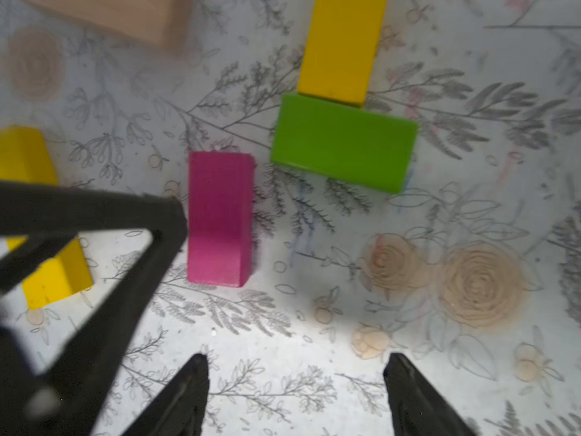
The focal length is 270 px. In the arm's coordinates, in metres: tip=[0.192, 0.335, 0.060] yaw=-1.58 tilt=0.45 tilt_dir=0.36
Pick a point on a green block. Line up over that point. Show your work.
Green block: pixel (341, 144)
Going straight down, the gripper lands at: (314, 314)
Gap right in the picture ≈ 0.013 m
Gap up in the picture ≈ 0.078 m
Picture right, in the arm's axes = (cos(yaw), sin(yaw)) = (cos(-1.58), sin(-1.58)) = (-0.009, -1.000)
Picture up, in the arm's axes = (-sin(yaw), cos(yaw)) = (1.000, -0.009)
Move = gap right × picture right + gap up × picture up = 0.013 × (-0.009, -1.000) + 0.078 × (1.000, -0.009) = (0.078, -0.014) m
Target = tip + move = (0.192, 0.335) + (0.078, -0.014) = (0.270, 0.321) m
Length of the move = √(0.078² + (-0.014)²) = 0.079 m
Lined up to begin with (within 0.02 m)? 0.079 ≥ 0.02, so no
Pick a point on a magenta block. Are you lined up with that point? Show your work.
Magenta block: pixel (219, 218)
Going straight down, the gripper lands at: (314, 314)
Gap right in the picture ≈ -0.043 m
Gap up in the picture ≈ 0.047 m
Picture right, in the arm's axes = (cos(yaw), sin(yaw)) = (cos(-1.58), sin(-1.58)) = (-0.009, -1.000)
Picture up, in the arm's axes = (-sin(yaw), cos(yaw)) = (1.000, -0.009)
Move = gap right × picture right + gap up × picture up = -0.043 × (-0.009, -1.000) + 0.047 × (1.000, -0.009) = (0.047, 0.043) m
Target = tip + move = (0.192, 0.335) + (0.047, 0.043) = (0.239, 0.378) m
Length of the move = √(0.047² + 0.043²) = 0.064 m
Lined up (within 0.02 m)? 0.064 ≥ 0.02, so no
